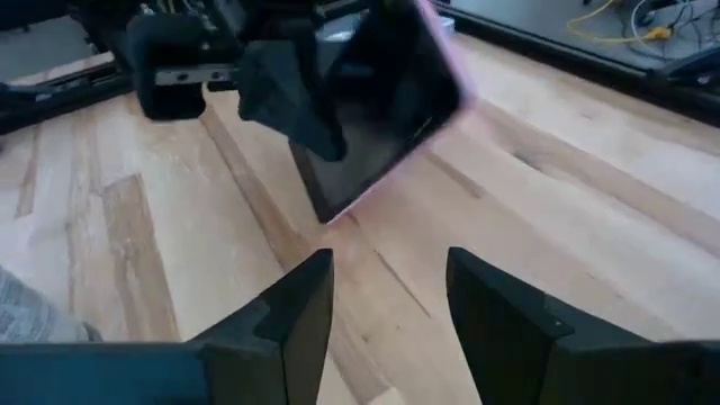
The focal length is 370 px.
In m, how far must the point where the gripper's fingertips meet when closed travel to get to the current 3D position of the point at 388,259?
0.126

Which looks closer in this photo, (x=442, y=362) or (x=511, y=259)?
(x=442, y=362)

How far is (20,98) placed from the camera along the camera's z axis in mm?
413

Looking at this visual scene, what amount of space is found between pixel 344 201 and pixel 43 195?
289 millimetres

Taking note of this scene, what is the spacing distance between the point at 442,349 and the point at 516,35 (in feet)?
1.235

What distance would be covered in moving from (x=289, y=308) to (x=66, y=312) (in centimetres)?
24.5

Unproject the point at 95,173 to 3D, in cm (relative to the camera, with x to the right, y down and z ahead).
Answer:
(-24.6, -2.9, 33.8)

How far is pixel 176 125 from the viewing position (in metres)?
0.386

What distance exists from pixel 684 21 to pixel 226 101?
10.589 feet

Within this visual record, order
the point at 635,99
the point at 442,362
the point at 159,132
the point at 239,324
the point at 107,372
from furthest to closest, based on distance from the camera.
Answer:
the point at 159,132, the point at 635,99, the point at 442,362, the point at 239,324, the point at 107,372

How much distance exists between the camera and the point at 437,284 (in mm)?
217

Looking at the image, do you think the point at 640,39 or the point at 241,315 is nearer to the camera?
the point at 241,315

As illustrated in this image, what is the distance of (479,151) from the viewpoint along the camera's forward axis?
0.982ft

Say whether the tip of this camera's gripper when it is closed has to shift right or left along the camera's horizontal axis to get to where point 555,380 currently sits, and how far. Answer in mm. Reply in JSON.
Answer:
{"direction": "right", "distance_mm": 20}

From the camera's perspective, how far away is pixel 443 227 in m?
0.247

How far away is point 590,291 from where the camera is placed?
0.664 feet

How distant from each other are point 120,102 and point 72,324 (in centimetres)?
32.6

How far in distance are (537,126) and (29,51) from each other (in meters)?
0.834

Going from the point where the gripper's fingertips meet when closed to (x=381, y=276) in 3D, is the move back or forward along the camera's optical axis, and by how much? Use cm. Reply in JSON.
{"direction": "forward", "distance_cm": 11.6}

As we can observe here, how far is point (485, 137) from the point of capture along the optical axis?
0.311m

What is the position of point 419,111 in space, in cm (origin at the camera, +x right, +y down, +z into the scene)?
(2.7, -4.2, 16.6)

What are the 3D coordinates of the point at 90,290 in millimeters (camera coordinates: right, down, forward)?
(-179, 58, 242)

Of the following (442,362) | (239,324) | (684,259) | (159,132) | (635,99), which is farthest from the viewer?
(159,132)

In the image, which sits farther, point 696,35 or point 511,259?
point 696,35

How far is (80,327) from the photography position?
213mm

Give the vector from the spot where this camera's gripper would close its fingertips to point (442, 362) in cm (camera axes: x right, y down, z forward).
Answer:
(3.2, 6.2, 7.6)

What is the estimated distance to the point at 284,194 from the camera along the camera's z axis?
28.9 cm
